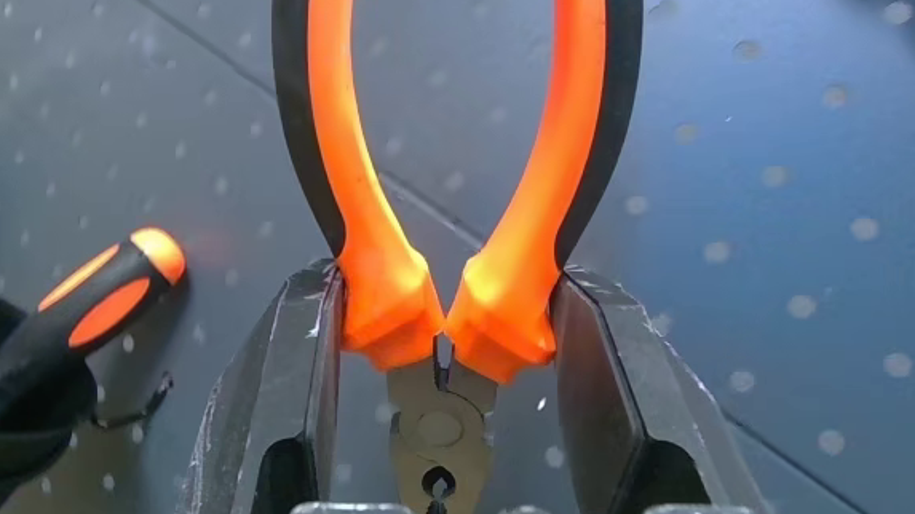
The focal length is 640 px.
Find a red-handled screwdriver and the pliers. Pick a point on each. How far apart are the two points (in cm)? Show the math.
Red-handled screwdriver: at (101, 299), depth: about 20.5 cm
Pliers: at (497, 328), depth: about 10.6 cm
Difference across the image: about 11.2 cm
Depth difference = 20.5 - 10.6 = 9.9 cm
Distance = sqrt(difference across the image^2 + depth difference^2) = sqrt(11.2^2 + 9.9^2) = 14.9 cm
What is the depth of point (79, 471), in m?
0.249
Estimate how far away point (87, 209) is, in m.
0.256
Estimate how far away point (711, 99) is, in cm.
17.5
